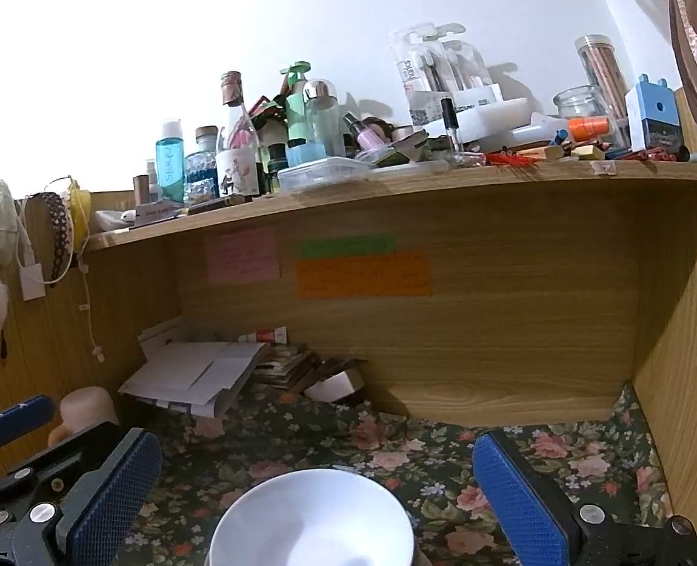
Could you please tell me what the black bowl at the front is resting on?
The bowl at the front is actually white, and it appears to be resting on the floral-covered surface.

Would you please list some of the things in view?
Bottles, jars, papers, sticky notes, a bowl, a cable and a floral cloth.

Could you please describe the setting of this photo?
It shows a wooden desk nook with a cluttered shelf above and a flower-patterned cloth covering the surface below.

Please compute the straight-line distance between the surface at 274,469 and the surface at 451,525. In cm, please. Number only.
25

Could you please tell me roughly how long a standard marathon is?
About 42.2 kilometres.

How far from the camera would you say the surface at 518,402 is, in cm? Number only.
50

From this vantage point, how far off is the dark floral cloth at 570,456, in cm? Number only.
40

